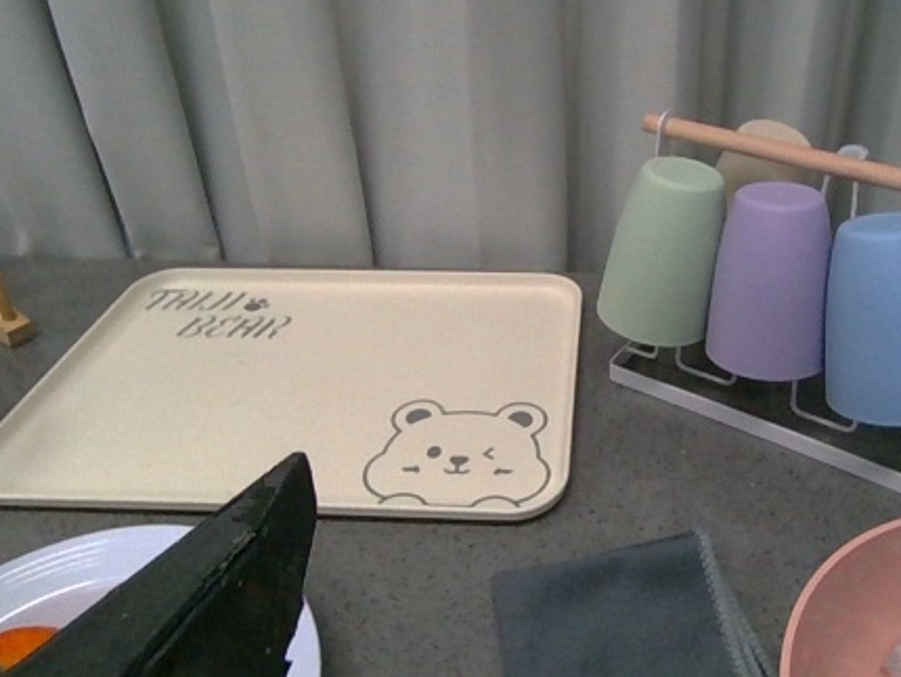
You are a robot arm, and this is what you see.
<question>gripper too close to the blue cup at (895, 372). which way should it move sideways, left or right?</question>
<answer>left</answer>
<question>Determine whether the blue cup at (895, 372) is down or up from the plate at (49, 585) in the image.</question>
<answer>up</answer>
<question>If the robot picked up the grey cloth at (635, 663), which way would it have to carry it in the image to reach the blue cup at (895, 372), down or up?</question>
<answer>up</answer>
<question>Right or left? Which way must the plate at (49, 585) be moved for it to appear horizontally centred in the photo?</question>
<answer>right</answer>
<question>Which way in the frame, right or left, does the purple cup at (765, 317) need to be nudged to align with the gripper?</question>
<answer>left</answer>
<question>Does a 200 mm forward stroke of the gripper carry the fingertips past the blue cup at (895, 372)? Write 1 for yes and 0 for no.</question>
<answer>0</answer>
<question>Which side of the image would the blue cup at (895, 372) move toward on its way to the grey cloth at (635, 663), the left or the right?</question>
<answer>left</answer>
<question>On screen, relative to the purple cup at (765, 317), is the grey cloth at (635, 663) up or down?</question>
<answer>down</answer>
